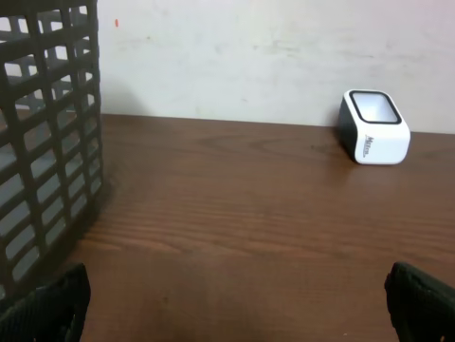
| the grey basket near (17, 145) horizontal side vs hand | Left |
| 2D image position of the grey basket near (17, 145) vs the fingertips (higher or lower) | Higher |
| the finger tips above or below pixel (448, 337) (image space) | Above |
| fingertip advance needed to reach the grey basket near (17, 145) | 11.3 cm |
